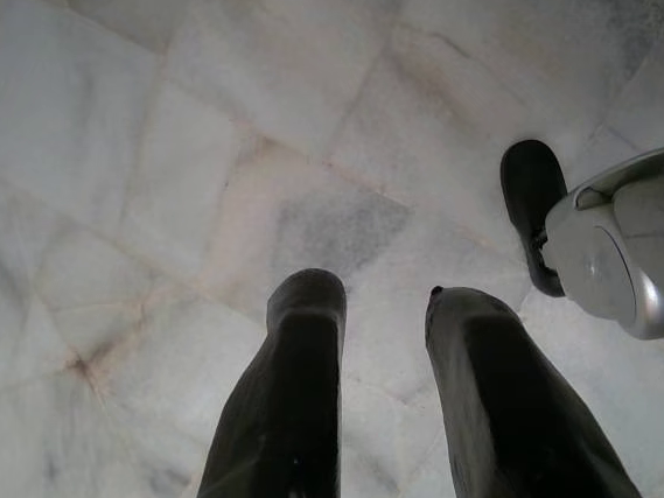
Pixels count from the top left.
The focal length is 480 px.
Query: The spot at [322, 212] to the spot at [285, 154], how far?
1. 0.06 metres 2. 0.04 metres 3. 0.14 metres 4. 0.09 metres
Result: 4.
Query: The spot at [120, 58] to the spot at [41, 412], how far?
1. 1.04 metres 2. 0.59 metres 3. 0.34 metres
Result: 2.
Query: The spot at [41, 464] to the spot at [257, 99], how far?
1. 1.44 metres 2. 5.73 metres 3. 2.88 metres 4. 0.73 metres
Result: 4.
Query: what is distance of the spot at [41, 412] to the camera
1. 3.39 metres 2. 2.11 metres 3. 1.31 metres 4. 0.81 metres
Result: 4.
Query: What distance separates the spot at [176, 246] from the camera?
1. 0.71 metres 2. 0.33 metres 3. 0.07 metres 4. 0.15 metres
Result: 1.
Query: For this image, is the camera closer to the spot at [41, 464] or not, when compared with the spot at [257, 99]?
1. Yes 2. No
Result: 2.
